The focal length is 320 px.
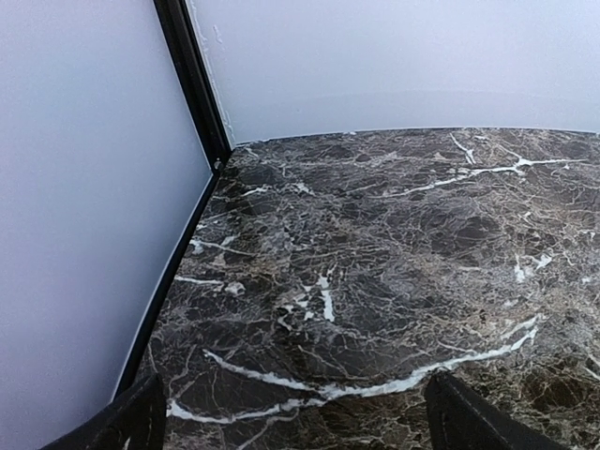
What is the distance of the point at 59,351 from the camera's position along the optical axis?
0.184 m

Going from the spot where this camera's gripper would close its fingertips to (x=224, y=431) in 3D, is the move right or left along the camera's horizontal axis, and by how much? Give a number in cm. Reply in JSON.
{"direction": "left", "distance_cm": 4.3}

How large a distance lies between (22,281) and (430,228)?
31.3 centimetres

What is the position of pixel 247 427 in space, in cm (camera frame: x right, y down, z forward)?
(-2.6, 11.9, 16.3)

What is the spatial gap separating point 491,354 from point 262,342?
0.493ft

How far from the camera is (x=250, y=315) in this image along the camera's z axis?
0.224 meters

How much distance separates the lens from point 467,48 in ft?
1.056

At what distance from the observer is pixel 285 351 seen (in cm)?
19.9

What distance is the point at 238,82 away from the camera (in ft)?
1.325

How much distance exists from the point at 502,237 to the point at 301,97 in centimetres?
30.3

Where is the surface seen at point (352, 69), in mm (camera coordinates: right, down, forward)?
(76, -199, 372)

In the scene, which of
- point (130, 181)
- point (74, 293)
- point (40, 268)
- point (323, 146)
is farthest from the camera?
point (323, 146)

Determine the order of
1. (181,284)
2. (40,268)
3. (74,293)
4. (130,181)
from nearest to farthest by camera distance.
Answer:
1. (40,268)
2. (74,293)
3. (181,284)
4. (130,181)

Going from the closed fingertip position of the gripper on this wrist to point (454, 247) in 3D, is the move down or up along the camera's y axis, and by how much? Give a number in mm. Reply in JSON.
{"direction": "up", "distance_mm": 38}

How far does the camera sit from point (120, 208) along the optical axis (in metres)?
0.273

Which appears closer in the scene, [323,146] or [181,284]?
[181,284]

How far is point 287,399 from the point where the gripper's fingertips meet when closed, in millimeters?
95

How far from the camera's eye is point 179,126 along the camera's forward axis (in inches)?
15.14

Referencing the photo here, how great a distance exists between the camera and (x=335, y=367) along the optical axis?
184 mm

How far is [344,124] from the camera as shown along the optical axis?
0.424 metres

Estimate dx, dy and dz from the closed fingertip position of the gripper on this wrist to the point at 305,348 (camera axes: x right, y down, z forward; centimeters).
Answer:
(0.6, 2.4, 10.5)

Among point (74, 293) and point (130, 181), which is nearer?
point (74, 293)

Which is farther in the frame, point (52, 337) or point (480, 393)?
point (52, 337)

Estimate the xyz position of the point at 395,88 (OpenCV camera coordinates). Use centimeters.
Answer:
(13.4, -17.9, 37.8)

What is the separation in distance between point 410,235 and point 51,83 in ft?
1.031

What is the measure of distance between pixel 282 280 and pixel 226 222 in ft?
0.320

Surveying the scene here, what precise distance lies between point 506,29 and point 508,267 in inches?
12.27
